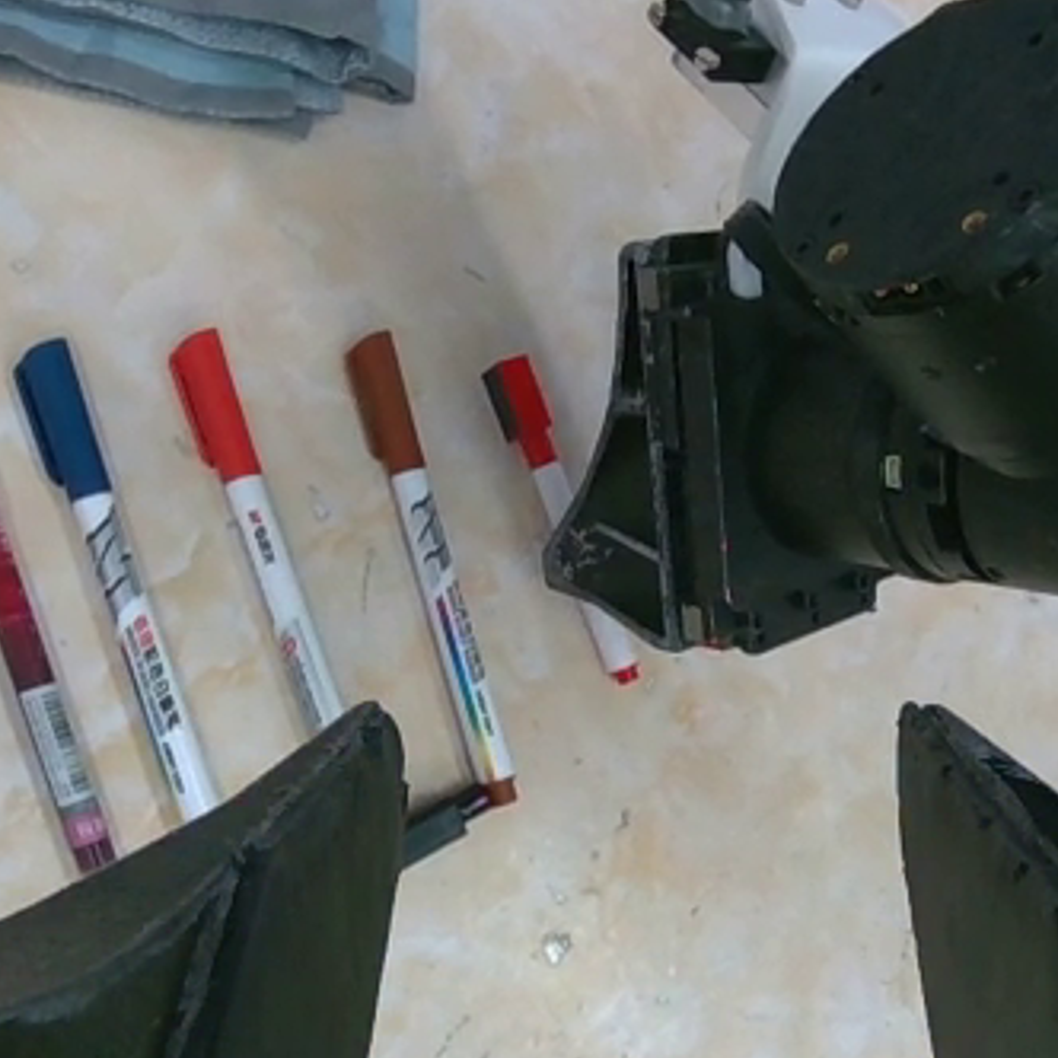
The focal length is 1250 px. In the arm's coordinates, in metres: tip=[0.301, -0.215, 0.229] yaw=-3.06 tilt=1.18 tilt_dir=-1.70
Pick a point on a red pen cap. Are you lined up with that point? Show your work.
Red pen cap: pixel (202, 377)
Spot straight below the gripper: (304, 833)
Offset right in the picture ≈ -0.039 m
Offset up in the picture ≈ 0.119 m
Picture right, in the arm's axes = (cos(yaw), sin(yaw)) = (cos(-3.06), sin(-3.06)) = (-0.997, -0.082)
Picture up, in the arm's axes = (-sin(yaw), cos(yaw)) = (0.082, -0.997)
Move = offset right × picture right + offset up × picture up = -0.039 × (-0.997, -0.082) + 0.119 × (0.082, -0.997) = (0.049, -0.115) m
Target = tip + move = (0.301, -0.215) + (0.049, -0.115) = (0.350, -0.330) m
Distance to move = √(0.049² + (-0.115)²) = 0.125 m
Lined up (within 0.02 m)? 0.125 ≥ 0.02, so no
